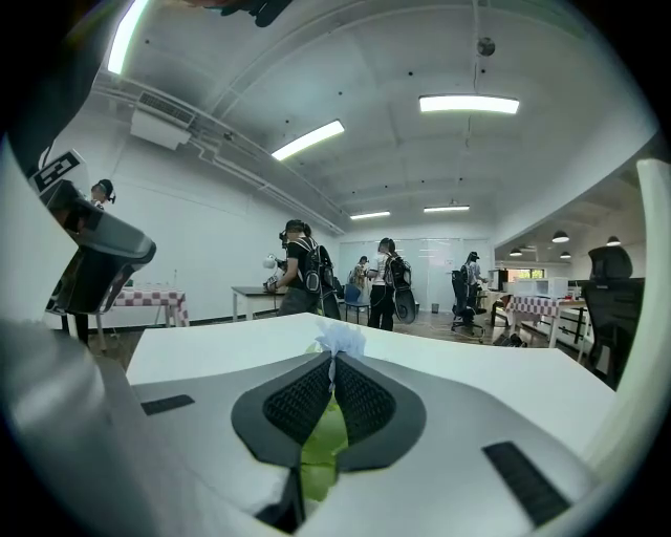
How far into the scene is the surface at (450, 333), counting from the camera in cm? Round it. Spell it out. Two hundred fifty centimetres
Pick the nearer of the surface at (381, 285) and the surface at (265, 158). The surface at (381, 285)
What distance is the surface at (307, 165) from the camera at in cm? Round it. Spell it out. Three hundred fifty-nine centimetres
How far away does the surface at (440, 303) sit from the point where this was shot in cm? Round it. Spell it out. Four hundred fifty centimetres
When you look at this picture and think about how far things are from the camera, which would you say is nearer, the surface at (206, 353) or the surface at (412, 216)? The surface at (206, 353)
